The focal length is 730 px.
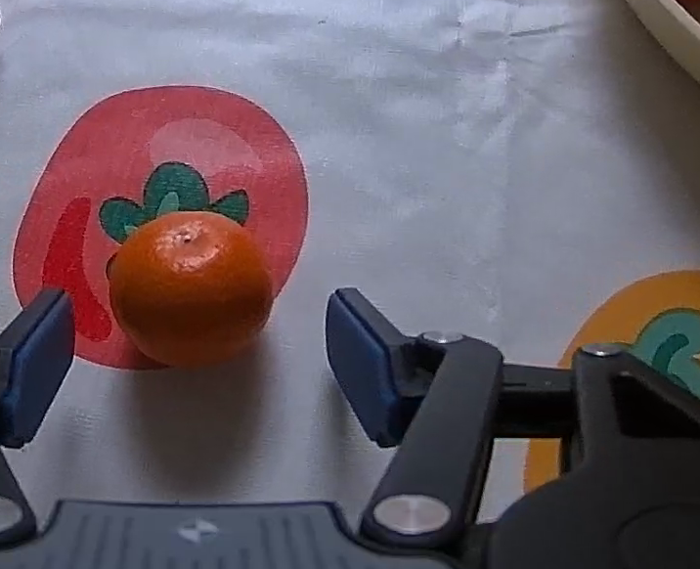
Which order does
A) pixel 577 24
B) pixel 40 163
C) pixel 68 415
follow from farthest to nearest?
pixel 577 24 > pixel 40 163 > pixel 68 415

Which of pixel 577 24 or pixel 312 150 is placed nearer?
pixel 312 150

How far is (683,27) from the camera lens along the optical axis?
7.03 inches

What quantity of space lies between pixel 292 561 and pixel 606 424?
4.2 cm

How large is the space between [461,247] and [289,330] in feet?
0.16

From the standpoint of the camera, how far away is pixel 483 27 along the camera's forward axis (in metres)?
0.22

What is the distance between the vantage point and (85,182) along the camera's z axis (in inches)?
7.60

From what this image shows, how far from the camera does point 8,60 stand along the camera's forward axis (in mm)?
207

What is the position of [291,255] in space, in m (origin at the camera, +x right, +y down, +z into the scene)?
(-0.015, -0.008, 0.189)

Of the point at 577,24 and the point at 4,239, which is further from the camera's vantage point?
the point at 577,24

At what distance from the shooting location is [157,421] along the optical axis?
0.17 metres

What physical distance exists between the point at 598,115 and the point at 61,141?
0.16m

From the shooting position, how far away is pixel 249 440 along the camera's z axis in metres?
0.17

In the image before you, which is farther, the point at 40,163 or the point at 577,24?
the point at 577,24

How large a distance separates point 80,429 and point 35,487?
0.02 meters

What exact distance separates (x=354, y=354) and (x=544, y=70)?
0.13 m

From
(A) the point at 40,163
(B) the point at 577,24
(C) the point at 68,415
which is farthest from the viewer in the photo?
(B) the point at 577,24

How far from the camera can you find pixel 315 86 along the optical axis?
0.682 ft

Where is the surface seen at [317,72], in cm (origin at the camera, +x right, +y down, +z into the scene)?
(-0.9, -6.2, 20.9)

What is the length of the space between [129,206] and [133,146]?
20 millimetres

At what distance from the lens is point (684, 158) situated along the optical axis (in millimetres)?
204

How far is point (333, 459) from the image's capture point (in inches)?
6.72

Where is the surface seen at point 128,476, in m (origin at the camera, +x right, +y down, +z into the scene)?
(-0.051, 0.048, 0.166)
